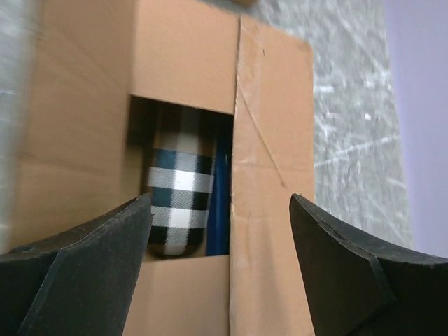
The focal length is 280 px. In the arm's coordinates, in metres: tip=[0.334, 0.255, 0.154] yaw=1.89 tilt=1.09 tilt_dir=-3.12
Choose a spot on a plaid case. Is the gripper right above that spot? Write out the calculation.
Plaid case: at (180, 171)
Where the gripper would land: (159, 202)
Gap right in the image ≈ 0.016 m
Gap up in the image ≈ 0.029 m
Image right, in the arm's axes = (cos(yaw), sin(yaw)) = (cos(1.89), sin(1.89)) = (-0.314, 0.949)
Image up, in the arm's axes = (-sin(yaw), cos(yaw)) = (-0.949, -0.314)
Move = gap right × image right + gap up × image up = 0.016 × (-0.314, 0.949) + 0.029 × (-0.949, -0.314) = (-0.033, 0.006) m
New position = tip + move = (0.334, 0.255) + (-0.033, 0.006) = (0.301, 0.261) m
Distance to move = √((-0.033)² + 0.006²) = 0.034 m
Lined up (within 0.02 m)? 0.034 ≥ 0.02, so no
